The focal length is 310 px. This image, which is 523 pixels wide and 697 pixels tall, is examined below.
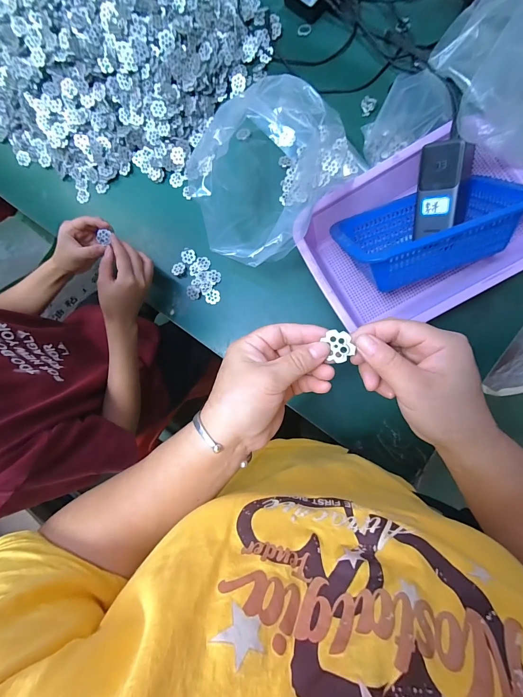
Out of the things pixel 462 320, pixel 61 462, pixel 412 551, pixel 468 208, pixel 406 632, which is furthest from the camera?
pixel 462 320

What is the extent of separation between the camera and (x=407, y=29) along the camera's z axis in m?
0.519

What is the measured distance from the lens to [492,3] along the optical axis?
0.361m

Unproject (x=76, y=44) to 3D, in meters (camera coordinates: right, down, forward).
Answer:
(-0.281, -0.463, 0.474)

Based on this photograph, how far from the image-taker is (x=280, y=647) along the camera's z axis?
0.457ft

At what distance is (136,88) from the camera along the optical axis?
1.652 ft

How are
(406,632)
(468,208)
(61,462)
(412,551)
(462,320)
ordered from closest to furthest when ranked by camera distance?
1. (406,632)
2. (412,551)
3. (61,462)
4. (468,208)
5. (462,320)

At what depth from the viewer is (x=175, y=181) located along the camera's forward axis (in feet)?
1.827

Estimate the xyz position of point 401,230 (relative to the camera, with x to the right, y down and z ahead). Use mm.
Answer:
(223, -188, 495)

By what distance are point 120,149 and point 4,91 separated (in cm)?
21.3

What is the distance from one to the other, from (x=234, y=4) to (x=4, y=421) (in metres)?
0.755

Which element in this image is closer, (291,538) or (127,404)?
(291,538)

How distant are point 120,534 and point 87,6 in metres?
0.698

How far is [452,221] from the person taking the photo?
425mm

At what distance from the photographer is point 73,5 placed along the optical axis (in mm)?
461

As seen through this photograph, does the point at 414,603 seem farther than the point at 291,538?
No

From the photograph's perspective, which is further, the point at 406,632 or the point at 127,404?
the point at 127,404

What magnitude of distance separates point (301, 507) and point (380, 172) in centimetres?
44.9

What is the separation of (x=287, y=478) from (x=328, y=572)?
9.7 cm

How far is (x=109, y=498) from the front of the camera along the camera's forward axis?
0.238 meters

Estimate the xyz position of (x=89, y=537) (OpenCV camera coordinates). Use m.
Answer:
(-0.124, 0.136, 0.224)

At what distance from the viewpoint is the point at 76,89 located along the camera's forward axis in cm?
51.0

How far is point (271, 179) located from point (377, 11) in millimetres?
328
